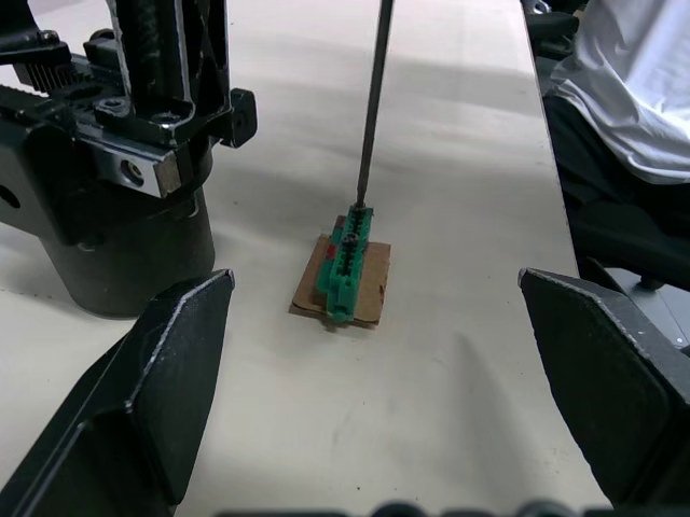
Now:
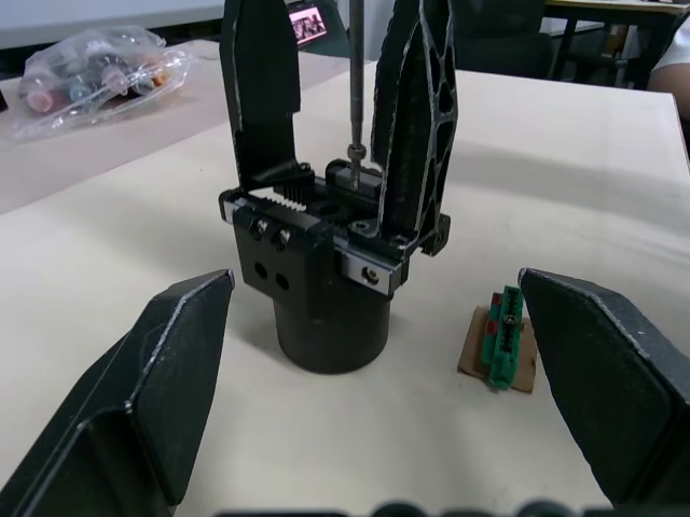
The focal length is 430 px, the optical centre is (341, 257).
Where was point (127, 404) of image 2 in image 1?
on the gripper
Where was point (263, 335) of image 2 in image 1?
[44, 283]
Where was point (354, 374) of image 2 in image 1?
hidden
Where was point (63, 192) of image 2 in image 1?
out of view
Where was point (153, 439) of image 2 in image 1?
on the gripper
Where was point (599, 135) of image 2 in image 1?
[453, 39]
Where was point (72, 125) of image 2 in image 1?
out of view
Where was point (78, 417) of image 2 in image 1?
on the gripper
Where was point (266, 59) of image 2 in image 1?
out of view
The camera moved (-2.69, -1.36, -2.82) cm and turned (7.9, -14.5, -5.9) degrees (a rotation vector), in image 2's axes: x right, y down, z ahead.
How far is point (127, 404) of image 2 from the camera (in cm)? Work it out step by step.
In image 1: it moves with the camera, so can't triangulate
Estimated depth ≈ 5.7 cm
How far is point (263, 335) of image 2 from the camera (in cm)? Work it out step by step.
In image 1: (44, 283)
Lens distortion: small
With the camera's turn undone = (44, 283) rotated by (-7.9, 14.5, 5.9) degrees = (177, 314)
Disparity in x = 177 − 263 = -86 px
Pixels from centre = 177 − 341 = -164 px
Depth = (focal length × move right − pixels from centre × move ahead) / disparity = (430 × (-2.69) − (-164) × (-2.82)) / (-86) = (-1156.7 − 462.48) / (-86) = -1619.18 / (-86) = 18.8 cm
